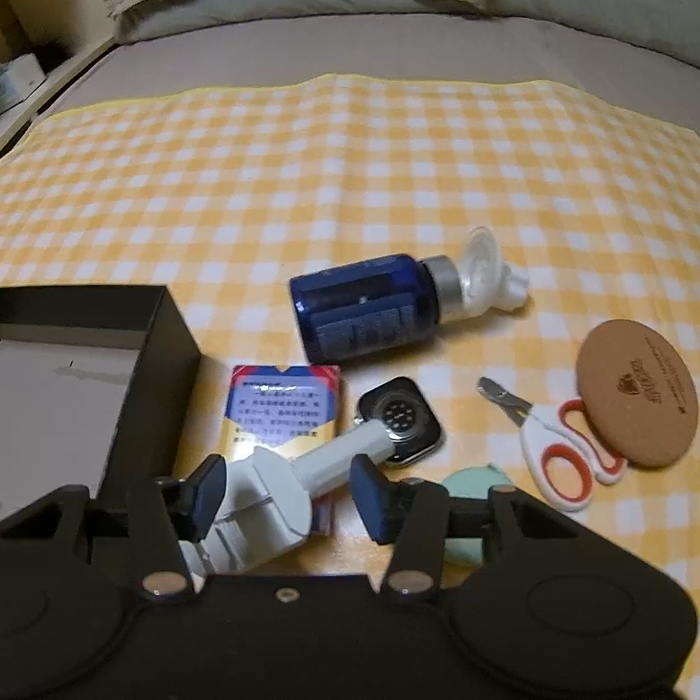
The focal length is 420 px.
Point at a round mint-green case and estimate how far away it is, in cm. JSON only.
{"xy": [473, 486], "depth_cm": 18.2}
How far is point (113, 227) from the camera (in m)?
0.345
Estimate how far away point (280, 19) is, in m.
0.584
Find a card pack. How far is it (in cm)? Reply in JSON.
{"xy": [282, 402], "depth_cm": 21.9}
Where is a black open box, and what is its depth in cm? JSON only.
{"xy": [164, 317], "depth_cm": 21.0}
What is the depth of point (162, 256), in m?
0.318
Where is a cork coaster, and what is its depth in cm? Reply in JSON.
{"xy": [636, 390], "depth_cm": 17.8}
